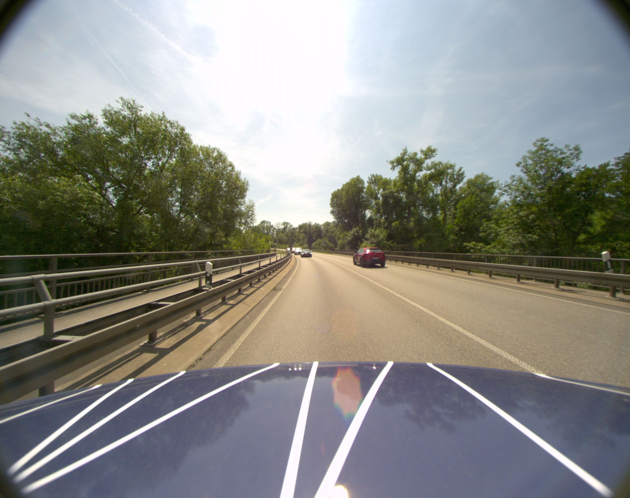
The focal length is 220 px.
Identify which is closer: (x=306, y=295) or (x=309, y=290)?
(x=306, y=295)

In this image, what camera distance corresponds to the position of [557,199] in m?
18.5

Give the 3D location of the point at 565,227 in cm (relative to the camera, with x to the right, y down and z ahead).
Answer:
(2551, -240, 2263)

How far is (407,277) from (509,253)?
16370 millimetres

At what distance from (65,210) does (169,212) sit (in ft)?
15.9

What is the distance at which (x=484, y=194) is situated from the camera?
63.1 metres

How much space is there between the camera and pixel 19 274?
48.5 ft

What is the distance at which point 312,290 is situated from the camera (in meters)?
9.14

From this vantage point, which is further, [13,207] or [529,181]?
[529,181]

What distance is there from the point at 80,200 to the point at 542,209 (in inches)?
1378

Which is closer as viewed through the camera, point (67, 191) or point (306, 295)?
point (306, 295)

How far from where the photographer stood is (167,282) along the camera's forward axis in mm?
7761

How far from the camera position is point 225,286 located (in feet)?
19.8

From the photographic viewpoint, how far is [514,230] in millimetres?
21988

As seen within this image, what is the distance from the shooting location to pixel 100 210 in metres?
13.9

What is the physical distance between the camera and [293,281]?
11241mm

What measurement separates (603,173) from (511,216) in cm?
612

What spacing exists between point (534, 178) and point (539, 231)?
5362 mm

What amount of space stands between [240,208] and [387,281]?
18.6 m

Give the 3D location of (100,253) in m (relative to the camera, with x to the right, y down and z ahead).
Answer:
(-20.33, 0.20, 20.88)

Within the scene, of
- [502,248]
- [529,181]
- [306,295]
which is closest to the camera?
[306,295]

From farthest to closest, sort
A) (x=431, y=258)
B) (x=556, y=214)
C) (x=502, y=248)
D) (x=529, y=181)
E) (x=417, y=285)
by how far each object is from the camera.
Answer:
(x=556, y=214)
(x=502, y=248)
(x=529, y=181)
(x=431, y=258)
(x=417, y=285)

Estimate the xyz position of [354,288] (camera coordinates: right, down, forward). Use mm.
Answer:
(1609, 1554, 9231)
